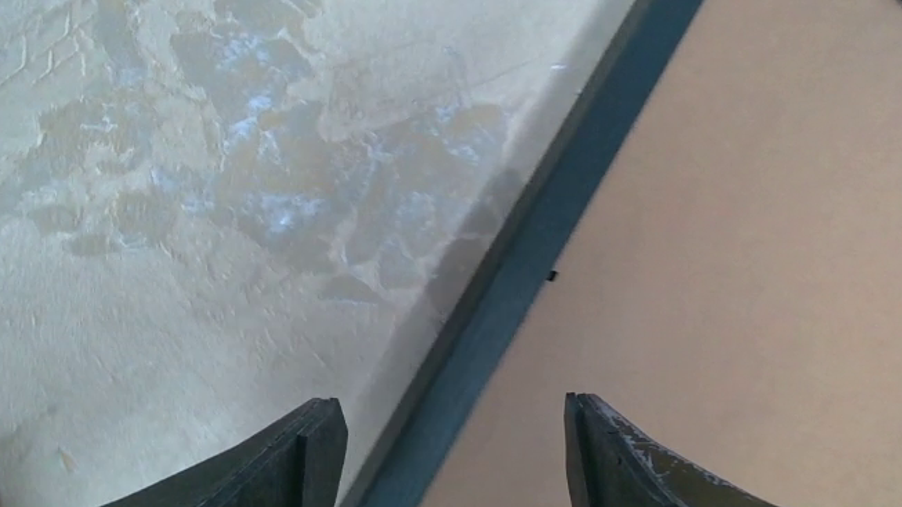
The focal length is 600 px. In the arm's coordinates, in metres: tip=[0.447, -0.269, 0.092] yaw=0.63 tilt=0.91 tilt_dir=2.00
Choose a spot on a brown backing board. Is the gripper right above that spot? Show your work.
Brown backing board: pixel (801, 303)
Going straight down, the gripper lands at: (418, 391)
Error right in the picture ≈ 0.160 m
Error up in the picture ≈ 0.034 m
Picture right, in the arm's axes = (cos(yaw), sin(yaw)) = (cos(0.63), sin(0.63)) = (0.808, 0.589)
Picture up, in the arm's axes = (-sin(yaw), cos(yaw)) = (-0.589, 0.808)
Move = error right × picture right + error up × picture up = 0.160 × (0.808, 0.589) + 0.034 × (-0.589, 0.808) = (0.109, 0.122) m
Target = tip + move = (0.447, -0.269) + (0.109, 0.122) = (0.556, -0.147) m
Length of the move = √(0.109² + 0.122²) = 0.164 m
Lined up (within 0.02 m)? 0.164 ≥ 0.02, so no
